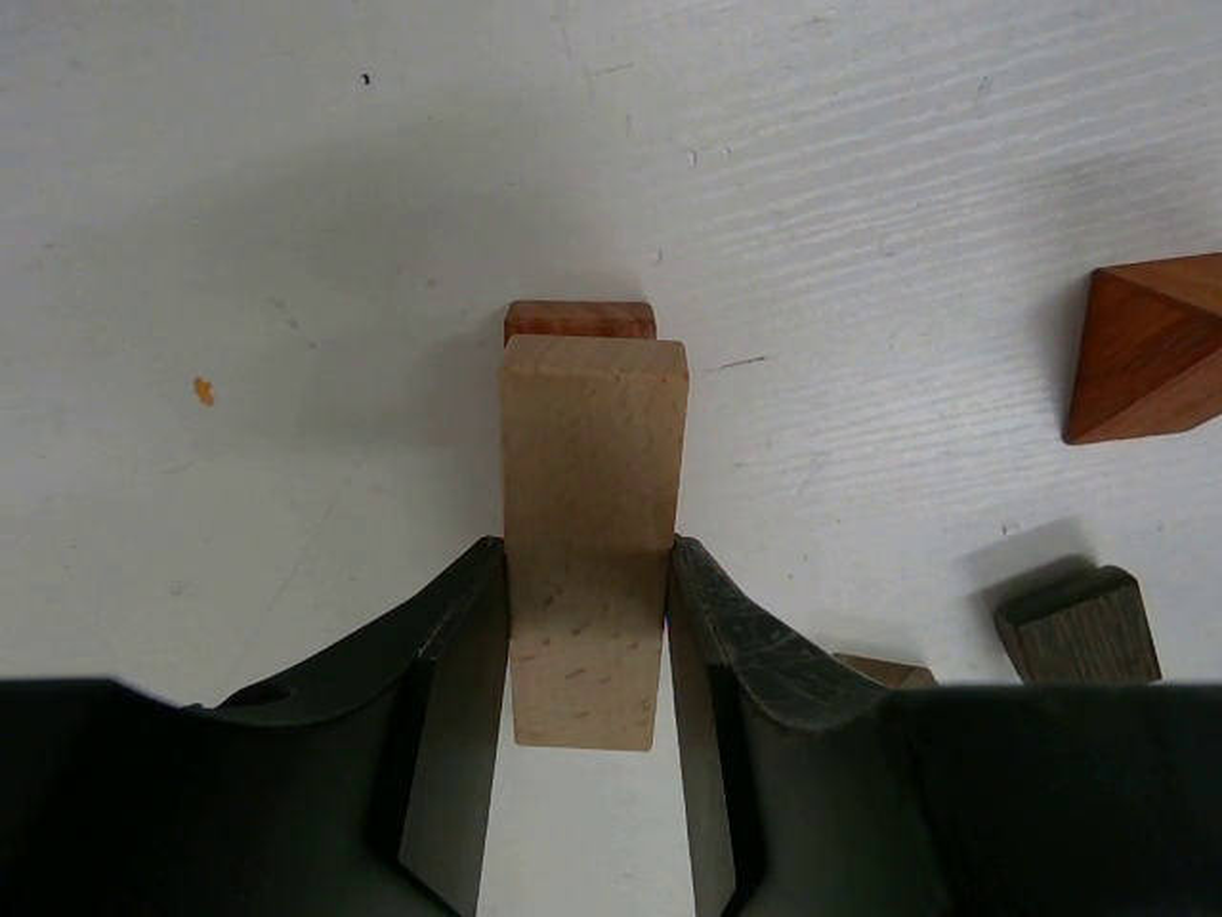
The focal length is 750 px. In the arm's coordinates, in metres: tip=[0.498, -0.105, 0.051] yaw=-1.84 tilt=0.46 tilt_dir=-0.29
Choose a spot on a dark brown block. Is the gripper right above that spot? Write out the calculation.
Dark brown block: pixel (1079, 631)
Going straight down, the gripper lands at: (587, 550)
Error right in the image ≈ 0.117 m
Error up in the image ≈ -0.033 m
Image right, in the arm's axes = (cos(yaw), sin(yaw)) = (cos(-1.84), sin(-1.84)) = (-0.266, -0.964)
Image up, in the arm's axes = (-sin(yaw), cos(yaw)) = (0.964, -0.266)
Move = error right * image right + error up * image up = 0.117 * (-0.266, -0.964) + (-0.033) * (0.964, -0.266) = (-0.063, -0.104) m
New position = tip + move = (0.498, -0.105) + (-0.063, -0.104) = (0.435, -0.209) m
Distance to move = sqrt((-0.063)^2 + (-0.104)^2) = 0.122 m
Lined up (within 0.02 m)? 0.122 >= 0.02, so no
